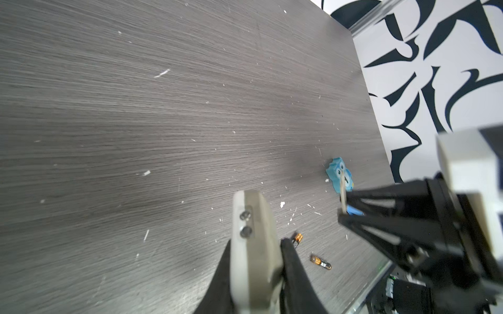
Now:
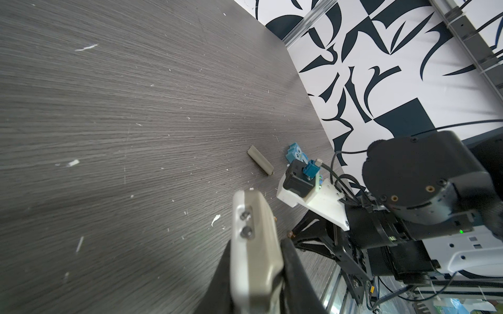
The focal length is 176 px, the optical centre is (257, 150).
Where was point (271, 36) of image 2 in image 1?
[335, 27]
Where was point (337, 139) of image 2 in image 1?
[396, 152]
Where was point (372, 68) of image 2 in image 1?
[468, 71]
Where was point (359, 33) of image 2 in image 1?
[458, 22]
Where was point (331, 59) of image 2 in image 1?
[409, 54]
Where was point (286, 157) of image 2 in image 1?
[327, 172]
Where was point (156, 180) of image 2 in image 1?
[201, 189]
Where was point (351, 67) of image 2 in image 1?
[436, 68]
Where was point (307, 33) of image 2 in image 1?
[383, 20]
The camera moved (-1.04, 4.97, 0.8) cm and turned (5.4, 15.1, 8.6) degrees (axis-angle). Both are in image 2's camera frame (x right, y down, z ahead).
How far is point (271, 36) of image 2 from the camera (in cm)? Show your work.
In image 1: (335, 27)
Lens distortion: small, but non-square pixels can throw off triangulation
Depth by eye ≈ 67.4 cm
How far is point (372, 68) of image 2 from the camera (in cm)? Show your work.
In image 1: (468, 71)
Lens distortion: small, but non-square pixels can throw off triangulation
Depth by eye ≈ 64.1 cm
